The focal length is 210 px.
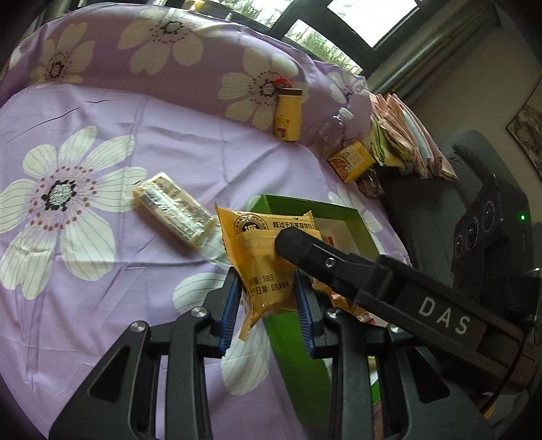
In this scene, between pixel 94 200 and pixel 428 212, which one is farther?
pixel 428 212

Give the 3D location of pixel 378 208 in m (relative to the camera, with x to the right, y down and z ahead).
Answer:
(0.380, -0.047, 0.667)

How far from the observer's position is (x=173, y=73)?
1.150 ft

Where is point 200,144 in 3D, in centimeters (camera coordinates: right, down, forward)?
(-12.5, -13.6, 33.3)

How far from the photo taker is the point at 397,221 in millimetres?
698

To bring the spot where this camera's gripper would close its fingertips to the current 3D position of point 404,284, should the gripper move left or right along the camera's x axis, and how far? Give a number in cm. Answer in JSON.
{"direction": "right", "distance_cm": 4.3}

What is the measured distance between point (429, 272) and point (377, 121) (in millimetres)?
568

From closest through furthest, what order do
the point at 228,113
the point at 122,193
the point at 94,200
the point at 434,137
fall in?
1. the point at 94,200
2. the point at 122,193
3. the point at 228,113
4. the point at 434,137

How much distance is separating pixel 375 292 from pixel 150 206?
23.3cm

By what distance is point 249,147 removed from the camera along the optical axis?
40.1 cm

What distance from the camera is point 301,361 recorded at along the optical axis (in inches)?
6.59

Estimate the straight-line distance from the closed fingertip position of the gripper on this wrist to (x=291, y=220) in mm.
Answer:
38

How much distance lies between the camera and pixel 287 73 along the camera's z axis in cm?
45.4

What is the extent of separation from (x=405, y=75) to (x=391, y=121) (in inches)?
27.59

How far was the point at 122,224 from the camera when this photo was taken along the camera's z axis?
0.19 metres

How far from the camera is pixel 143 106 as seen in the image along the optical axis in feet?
0.99

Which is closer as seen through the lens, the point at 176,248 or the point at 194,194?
the point at 176,248

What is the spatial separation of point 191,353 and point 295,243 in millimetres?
73

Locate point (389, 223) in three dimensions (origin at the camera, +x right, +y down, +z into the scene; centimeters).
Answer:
(44.5, 0.6, 69.3)

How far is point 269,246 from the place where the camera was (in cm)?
11.9

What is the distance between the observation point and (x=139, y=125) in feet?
0.91

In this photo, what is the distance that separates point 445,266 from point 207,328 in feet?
2.68

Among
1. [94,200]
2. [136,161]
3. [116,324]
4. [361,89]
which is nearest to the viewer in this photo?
[116,324]

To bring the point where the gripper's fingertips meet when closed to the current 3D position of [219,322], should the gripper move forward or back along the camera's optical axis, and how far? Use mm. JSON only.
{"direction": "back", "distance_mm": 61}

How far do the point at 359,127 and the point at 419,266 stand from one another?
0.52 m

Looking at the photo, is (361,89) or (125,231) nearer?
(125,231)

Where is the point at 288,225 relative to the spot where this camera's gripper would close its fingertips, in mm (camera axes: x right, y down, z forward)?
(11, -32, 1)
